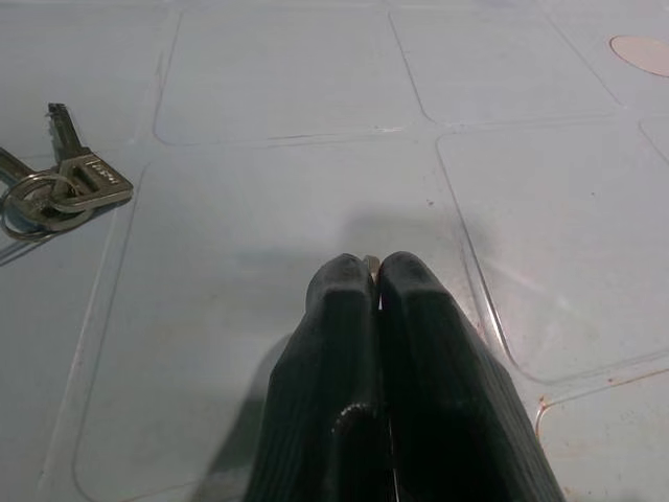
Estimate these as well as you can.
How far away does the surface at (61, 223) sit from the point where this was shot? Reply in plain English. The camera sees the surface at (61, 223) at a depth of 12.4 cm.
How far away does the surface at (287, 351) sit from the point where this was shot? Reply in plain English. The camera sees the surface at (287, 351) at a depth of 7.0 cm.
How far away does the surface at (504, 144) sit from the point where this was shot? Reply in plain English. The camera sees the surface at (504, 144) at a depth of 16.8 cm.
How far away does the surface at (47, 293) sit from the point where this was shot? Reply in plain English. The camera sees the surface at (47, 293) at a depth of 11.3 cm.
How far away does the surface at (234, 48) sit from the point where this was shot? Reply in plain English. The camera sees the surface at (234, 48) at a depth of 19.3 cm.
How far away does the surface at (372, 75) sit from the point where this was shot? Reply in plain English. The camera sees the surface at (372, 75) at a depth of 19.0 cm.
